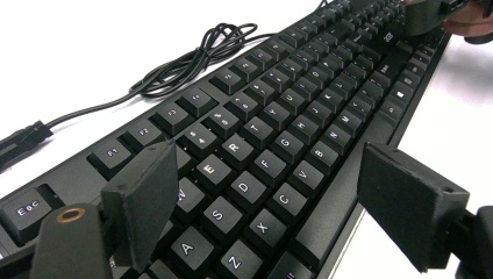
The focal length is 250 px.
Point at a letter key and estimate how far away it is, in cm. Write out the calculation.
Position in the image: (266, 164)
Edges: (257, 157), (281, 178)
Size in pixels = √((281 - 257)² + (178 - 157)²) = 32 px
True size ≈ 1.7 cm
Depth = focal length × true size / size in pixels = 250 × 1.7 / 32 = 13.3 cm
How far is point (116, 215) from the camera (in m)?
0.062
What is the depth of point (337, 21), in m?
0.253
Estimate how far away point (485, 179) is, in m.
0.176
